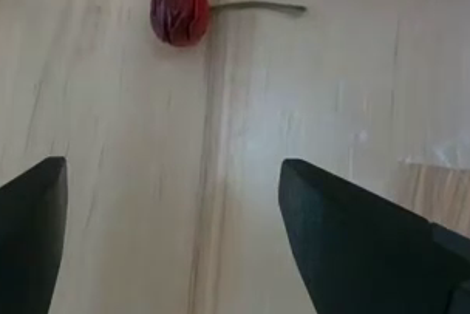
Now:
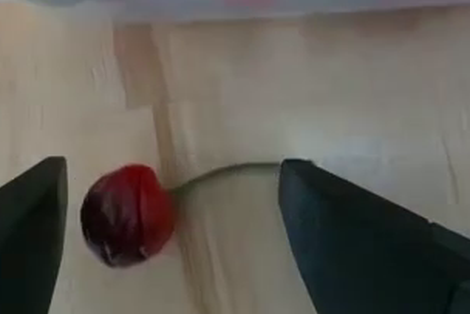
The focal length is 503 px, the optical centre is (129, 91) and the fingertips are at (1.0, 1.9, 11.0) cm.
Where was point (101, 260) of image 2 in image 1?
[157, 37]
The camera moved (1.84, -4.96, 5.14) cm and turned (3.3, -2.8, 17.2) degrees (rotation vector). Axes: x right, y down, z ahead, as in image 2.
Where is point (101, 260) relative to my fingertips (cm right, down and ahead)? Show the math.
Match in image 1: (157, 37)
Lens distortion: small
Corrected for the turn = (157, 37) rotated by (-3.3, 2.8, -17.2) degrees = (168, 56)
Disparity in y = 56 − 260 = -204 px
Pixels from centre = 56 − 91 = -35 px
Depth = (focal length × move down − pixels from centre × move ahead) ÷ disparity = (503 × (-4.96) − (-35) × 5.14) ÷ (-204) = (-2494.88 − (-179.9)) ÷ (-204) = -2314.98 ÷ (-204) = 11.3 cm
Right of the camera = (x − centre x) × depth ÷ focal length = (101 − 129) × 11.3 ÷ 503 = -0.6 cm
Down from the camera = (y − centre y) × depth ÷ focal length = (260 − 91) × 11.3 ÷ 503 = 3.8 cm
From the fingertips = (right, down, depth) − fingertips = (-0.6, 3.8, 11.3) − (1.0, 1.9, 11.0) = (-1.6, 1.9, 0.3) cm
Between the fingers? no
